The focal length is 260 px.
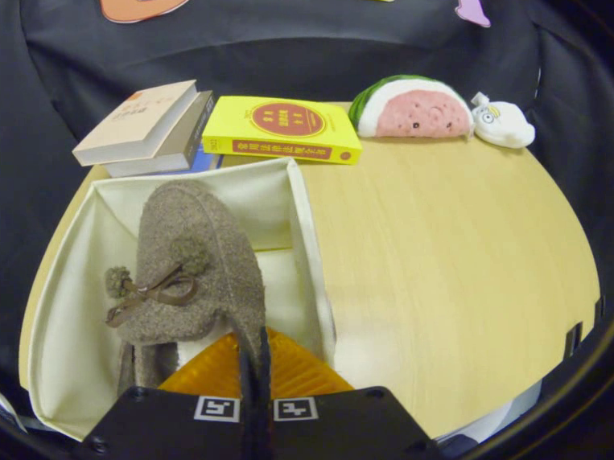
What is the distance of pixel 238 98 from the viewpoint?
0.45m

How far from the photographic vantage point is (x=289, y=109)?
45.1 cm

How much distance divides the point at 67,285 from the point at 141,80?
72.9 cm

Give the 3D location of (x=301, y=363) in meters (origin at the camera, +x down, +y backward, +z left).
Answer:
(0.070, -0.104, 0.000)

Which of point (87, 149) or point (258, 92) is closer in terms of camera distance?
point (87, 149)

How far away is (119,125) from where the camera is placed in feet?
1.03

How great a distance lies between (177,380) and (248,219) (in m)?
0.17

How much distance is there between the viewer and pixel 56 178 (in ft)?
1.72

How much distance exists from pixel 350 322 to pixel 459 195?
1.063ft

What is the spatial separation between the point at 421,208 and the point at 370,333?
231 millimetres

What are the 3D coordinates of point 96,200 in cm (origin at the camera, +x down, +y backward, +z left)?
(-2.7, -17.0, 18.1)

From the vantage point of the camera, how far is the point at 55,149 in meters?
0.49

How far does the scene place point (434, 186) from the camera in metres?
0.42

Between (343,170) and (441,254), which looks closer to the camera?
(441,254)

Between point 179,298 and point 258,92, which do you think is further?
point 258,92

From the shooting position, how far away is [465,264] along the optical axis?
1.016ft

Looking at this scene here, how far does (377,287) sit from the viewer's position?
0.951ft
